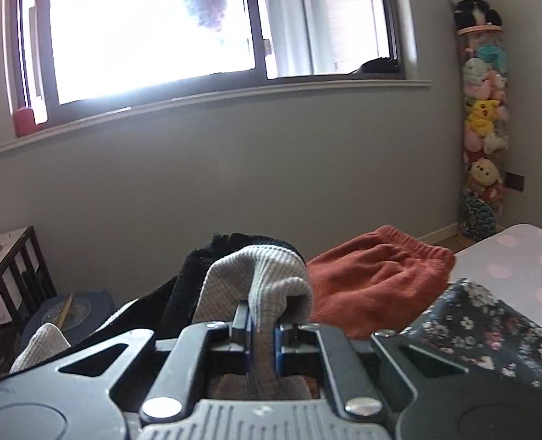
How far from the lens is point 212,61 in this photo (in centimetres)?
130.1

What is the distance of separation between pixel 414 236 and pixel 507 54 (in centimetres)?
115.9

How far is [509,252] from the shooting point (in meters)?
0.748

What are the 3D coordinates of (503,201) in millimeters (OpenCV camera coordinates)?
(1356, -115, 1670)

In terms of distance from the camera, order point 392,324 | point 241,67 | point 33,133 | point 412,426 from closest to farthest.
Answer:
point 412,426
point 392,324
point 33,133
point 241,67

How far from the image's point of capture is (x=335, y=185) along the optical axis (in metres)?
1.475

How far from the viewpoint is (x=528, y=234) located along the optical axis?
81.6 centimetres

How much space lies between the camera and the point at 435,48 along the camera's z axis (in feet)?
4.814

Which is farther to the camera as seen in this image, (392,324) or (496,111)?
(496,111)

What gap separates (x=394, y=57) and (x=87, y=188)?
1.515 metres

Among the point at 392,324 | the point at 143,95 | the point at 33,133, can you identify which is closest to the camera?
the point at 392,324

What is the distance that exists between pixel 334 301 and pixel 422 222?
4.900 ft

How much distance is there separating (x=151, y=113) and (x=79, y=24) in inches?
21.14

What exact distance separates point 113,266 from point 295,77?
3.438 ft

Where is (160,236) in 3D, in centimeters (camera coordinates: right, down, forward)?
(-41.9, 6.1, 126.2)

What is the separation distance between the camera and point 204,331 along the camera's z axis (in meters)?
0.089

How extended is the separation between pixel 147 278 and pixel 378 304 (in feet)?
3.505

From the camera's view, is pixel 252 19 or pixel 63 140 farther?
pixel 252 19

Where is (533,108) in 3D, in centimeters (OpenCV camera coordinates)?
(135.8, -58.2, 132.7)

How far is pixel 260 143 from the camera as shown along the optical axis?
1297mm

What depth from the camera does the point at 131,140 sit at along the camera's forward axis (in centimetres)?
111.8

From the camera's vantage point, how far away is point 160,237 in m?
1.260
